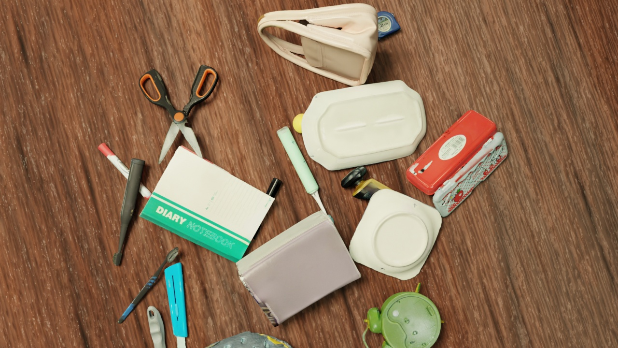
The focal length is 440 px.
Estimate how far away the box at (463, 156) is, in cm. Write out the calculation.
Opposite edges: (495, 124), (426, 193)
Real span across the line of sight: about 20.3 cm
Span in pixels = sqrt((495 - 426)^2 + (193 - 124)^2) = 98 px
Depth = focal length * real span / span in pixels = 440 * 20.3 / 98 = 91.1 cm
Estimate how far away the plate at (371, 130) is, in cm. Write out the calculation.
Opposite edges: (301, 135), (425, 113)
Real span across the line of sight: about 25.1 cm
Span in pixels = sqrt((425 - 301)^2 + (135 - 113)^2) = 126 px
Depth = focal length * real span / span in pixels = 440 * 25.1 / 126 = 87.7 cm
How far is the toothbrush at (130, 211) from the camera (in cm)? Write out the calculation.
Opposite edges: (138, 159), (116, 265)
Real span across the line of sight: about 21.2 cm
Span in pixels = sqrt((138 - 116)^2 + (265 - 159)^2) = 108 px
Depth = focal length * real span / span in pixels = 440 * 21.2 / 108 = 86.4 cm
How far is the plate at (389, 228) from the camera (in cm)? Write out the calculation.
Opposite edges: (412, 197), (378, 271)
Real span across the line of sight: about 16.0 cm
Span in pixels = sqrt((412 - 378)^2 + (271 - 197)^2) = 81 px
Depth = focal length * real span / span in pixels = 440 * 16.0 / 81 = 86.9 cm
